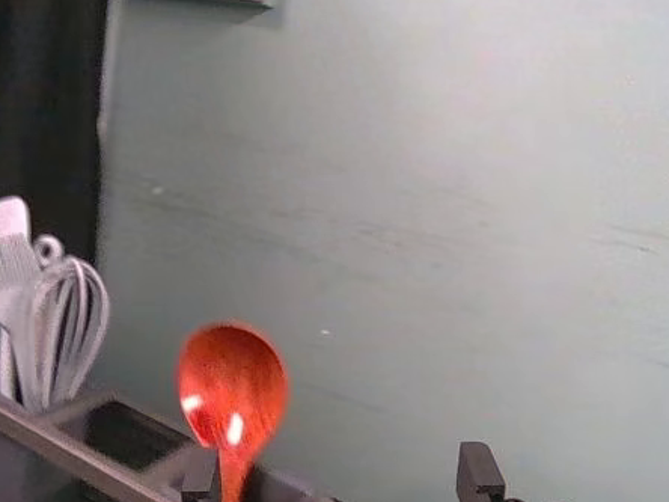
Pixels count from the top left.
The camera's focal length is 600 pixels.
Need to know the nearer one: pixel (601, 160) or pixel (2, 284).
Pixel (2, 284), it seems.
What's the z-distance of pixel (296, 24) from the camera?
I'd estimate 81.7 centimetres.
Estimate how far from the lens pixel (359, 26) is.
Estimated at 78.8 centimetres.
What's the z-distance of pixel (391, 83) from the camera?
About 78.7 centimetres from the camera.
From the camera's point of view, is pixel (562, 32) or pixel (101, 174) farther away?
Pixel (101, 174) is the more distant one.
